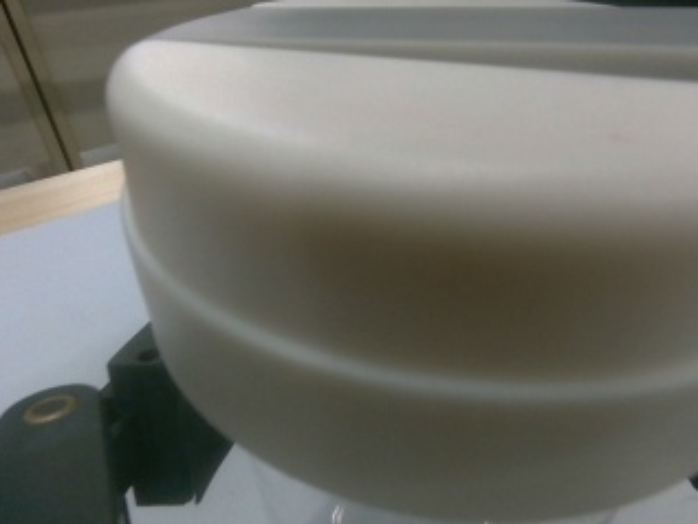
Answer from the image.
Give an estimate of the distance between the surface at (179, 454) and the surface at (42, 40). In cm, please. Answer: My estimate is 139.9 centimeters.
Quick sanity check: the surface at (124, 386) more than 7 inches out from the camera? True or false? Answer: false
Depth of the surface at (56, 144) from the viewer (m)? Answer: 1.285 meters, roughly.
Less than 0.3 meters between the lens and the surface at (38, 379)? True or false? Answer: true
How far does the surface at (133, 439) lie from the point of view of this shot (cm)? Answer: 7.2 centimeters from the camera.
